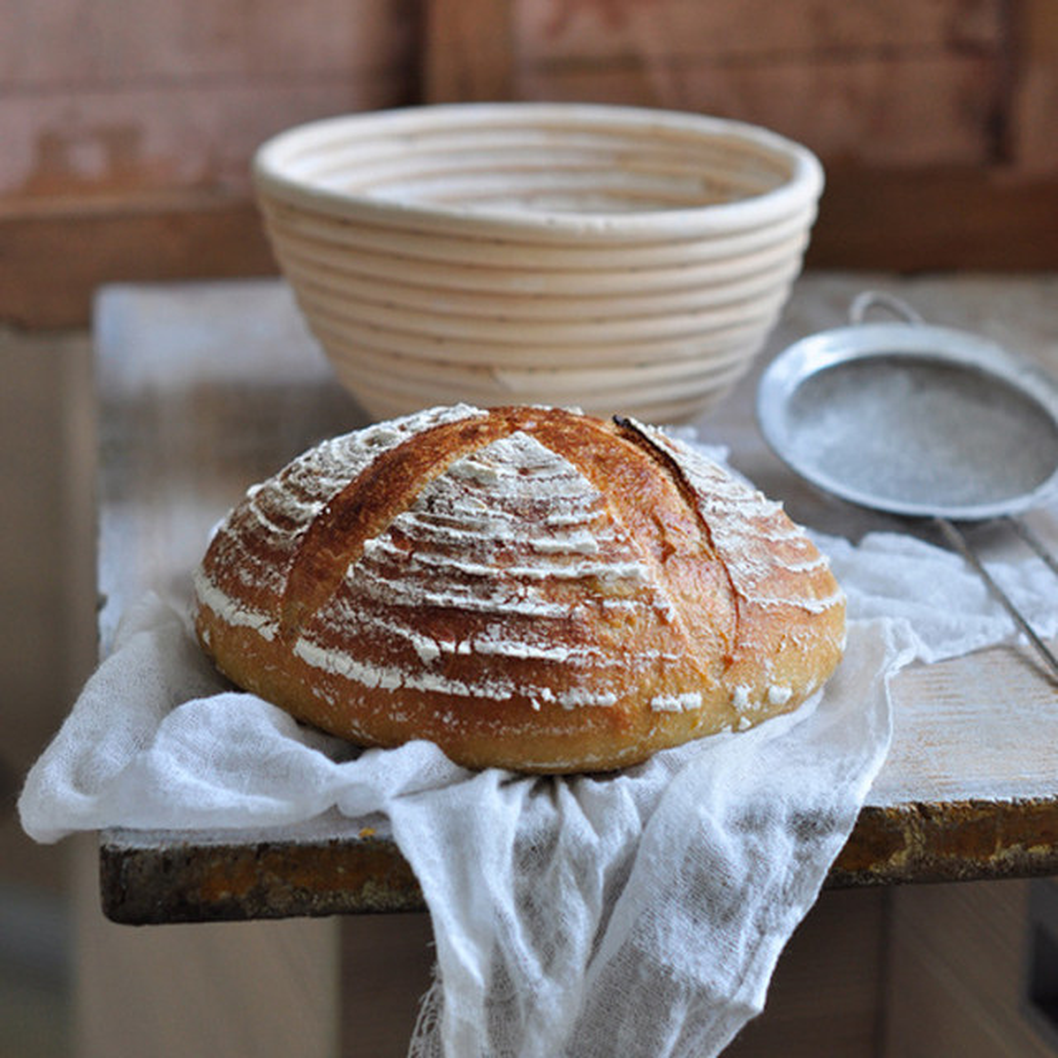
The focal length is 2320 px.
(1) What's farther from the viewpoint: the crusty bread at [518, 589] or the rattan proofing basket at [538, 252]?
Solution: The rattan proofing basket.
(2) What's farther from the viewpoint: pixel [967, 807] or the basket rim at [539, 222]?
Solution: The basket rim at [539, 222].
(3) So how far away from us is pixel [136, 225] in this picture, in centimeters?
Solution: 119 centimeters.
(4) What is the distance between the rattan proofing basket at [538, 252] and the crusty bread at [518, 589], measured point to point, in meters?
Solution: 0.20 meters.
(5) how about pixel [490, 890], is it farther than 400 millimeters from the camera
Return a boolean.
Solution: True
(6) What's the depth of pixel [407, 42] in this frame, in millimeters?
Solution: 1202 millimeters.
